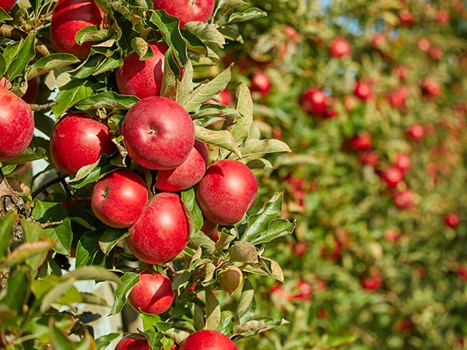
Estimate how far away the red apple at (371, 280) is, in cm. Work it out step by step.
Opposite edges: (360, 281), (382, 281)
Physical size ~ 10.7 cm
Size in the image = 382 - 360 = 22 px
Focal length ~ 610 px
Depth = focal length * physical size / size in the image = 610 * 10.7 / 22 = 296.7 cm
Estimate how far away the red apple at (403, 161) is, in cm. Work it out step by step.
Opposite edges: (403, 152), (403, 173)
Physical size ~ 11.0 cm
Size in the image = 173 - 152 = 21 px
Depth = focal length * physical size / size in the image = 610 * 11.0 / 21 = 319.5 cm
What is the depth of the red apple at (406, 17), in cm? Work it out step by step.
Opposite edges: (405, 9), (405, 24)
Physical size ~ 9.6 cm
Size in the image = 24 - 9 = 15 px
Depth = focal length * physical size / size in the image = 610 * 9.6 / 15 = 390.4 cm
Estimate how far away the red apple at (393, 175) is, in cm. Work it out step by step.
Opposite edges: (386, 168), (399, 183)
Physical size ~ 10.4 cm
Size in the image = sqrt((399 - 386)**2 + (183 - 168)**2) = 20 px
Depth = focal length * physical size / size in the image = 610 * 10.4 / 20 = 317.2 cm
